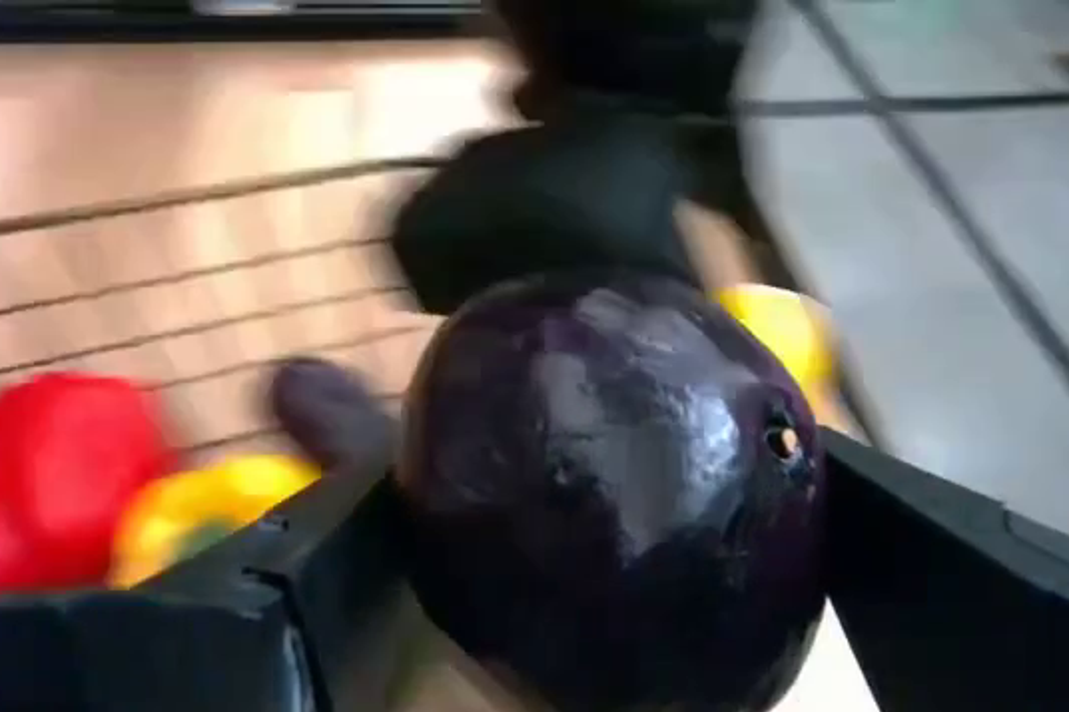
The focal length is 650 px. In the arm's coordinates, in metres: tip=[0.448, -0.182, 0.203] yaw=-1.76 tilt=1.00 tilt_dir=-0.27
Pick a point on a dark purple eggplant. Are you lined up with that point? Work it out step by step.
Dark purple eggplant: pixel (605, 501)
Spot straight below the gripper: (604, 472)
Offset right in the picture ~ -0.008 m
Offset up in the picture ~ -0.021 m
Picture right, in the arm's axes = (cos(yaw), sin(yaw)) = (cos(-1.76), sin(-1.76)) = (-0.188, -0.982)
Picture up, in the arm's axes = (-sin(yaw), cos(yaw)) = (0.982, -0.188)
Move = offset right * picture right + offset up * picture up = -0.008 * (-0.188, -0.982) + (-0.021) * (0.982, -0.188) = (-0.019, 0.012) m
New position = tip + move = (0.448, -0.182) + (-0.019, 0.012) = (0.429, -0.170) m
Length of the move = sqrt((-0.019)**2 + 0.012**2) = 0.022 m
Lined up (within 0.02 m)? 0.022 >= 0.02, so no
